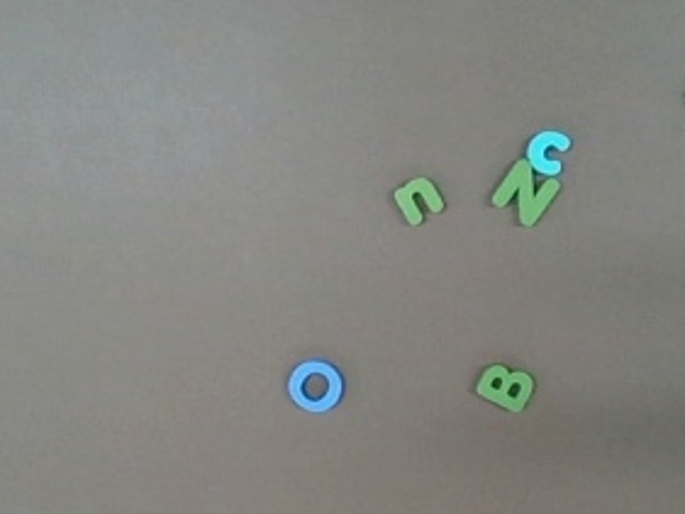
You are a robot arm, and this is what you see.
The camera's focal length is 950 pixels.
The camera is separated from the surface at 120,271 by 60 cm.
The image puts the surface at 603,454 at a depth of 59 cm.
Straight-line distance, the surface at 525,232 to the surface at 603,454: 15 cm.
The estimated depth of the surface at 242,337 from the camera is 59 cm.
Going straight from the surface at 330,210 to the surface at 120,271 covers 14 cm.
